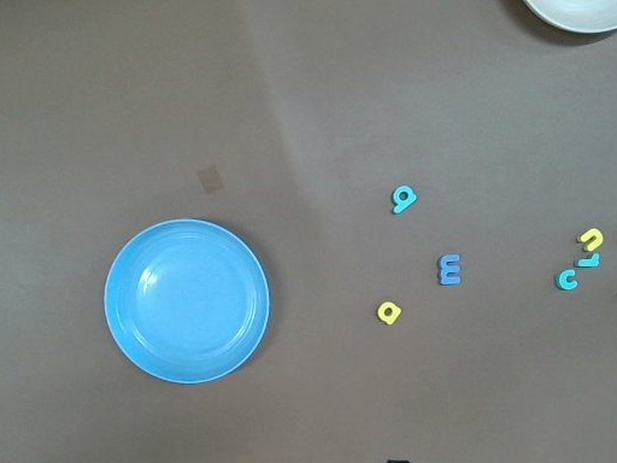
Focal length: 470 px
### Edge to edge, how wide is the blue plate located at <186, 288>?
I'd estimate 196 mm.

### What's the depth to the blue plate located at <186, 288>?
Around 576 mm.

